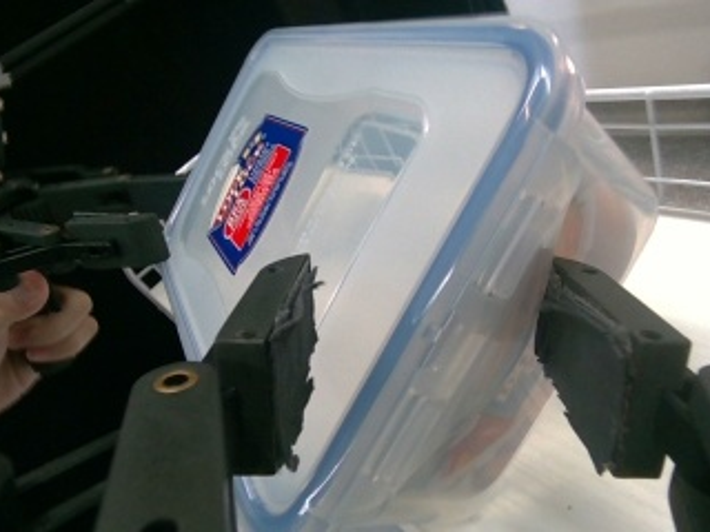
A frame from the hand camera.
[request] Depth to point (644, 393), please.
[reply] 7.4 cm
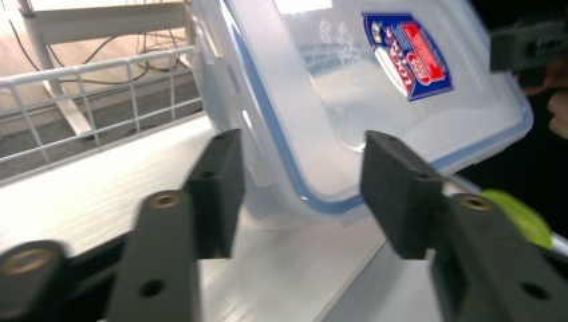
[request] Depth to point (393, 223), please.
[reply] 9.2 cm
